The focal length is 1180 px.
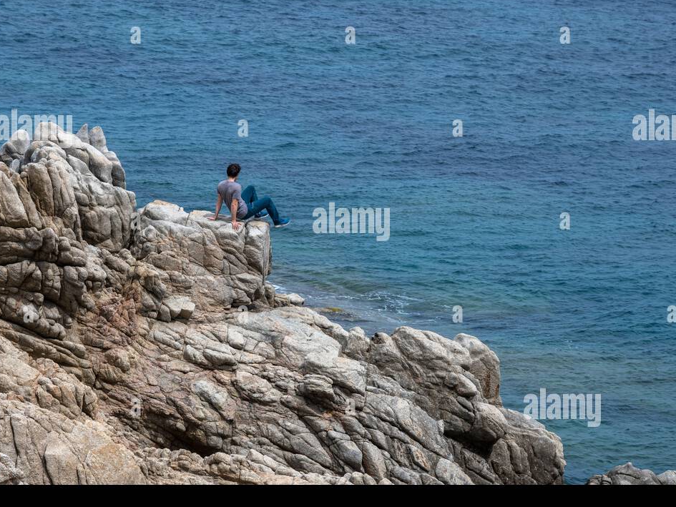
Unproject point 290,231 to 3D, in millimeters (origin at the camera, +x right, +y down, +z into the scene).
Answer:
(-3023, -1420, 75854)

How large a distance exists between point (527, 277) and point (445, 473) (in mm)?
39025

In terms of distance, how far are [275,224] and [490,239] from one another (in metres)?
42.7

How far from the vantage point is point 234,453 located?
33.3 meters

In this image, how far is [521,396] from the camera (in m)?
54.6

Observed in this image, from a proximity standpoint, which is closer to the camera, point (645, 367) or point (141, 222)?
point (141, 222)

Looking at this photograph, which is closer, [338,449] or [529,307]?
[338,449]

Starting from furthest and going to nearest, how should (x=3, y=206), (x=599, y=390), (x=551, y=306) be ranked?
1. (x=551, y=306)
2. (x=599, y=390)
3. (x=3, y=206)

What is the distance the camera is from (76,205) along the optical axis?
113 feet

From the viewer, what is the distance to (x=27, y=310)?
33.5 meters

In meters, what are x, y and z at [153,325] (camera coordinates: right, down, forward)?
(-5.57, 2.18, 35.81)

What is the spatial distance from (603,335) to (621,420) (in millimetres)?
10673

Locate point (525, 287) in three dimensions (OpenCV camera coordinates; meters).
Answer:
(11.18, 2.05, 70.50)

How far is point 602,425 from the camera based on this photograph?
177 ft

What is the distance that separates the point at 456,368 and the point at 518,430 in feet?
9.88

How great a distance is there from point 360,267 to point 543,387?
56.7 feet

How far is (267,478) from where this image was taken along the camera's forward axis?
31715mm

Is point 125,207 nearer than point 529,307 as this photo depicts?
Yes

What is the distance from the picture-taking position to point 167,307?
35932mm

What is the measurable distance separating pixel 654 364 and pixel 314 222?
84.0ft

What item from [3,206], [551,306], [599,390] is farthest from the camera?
[551,306]

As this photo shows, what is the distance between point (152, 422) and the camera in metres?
33.9

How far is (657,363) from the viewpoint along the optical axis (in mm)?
61713
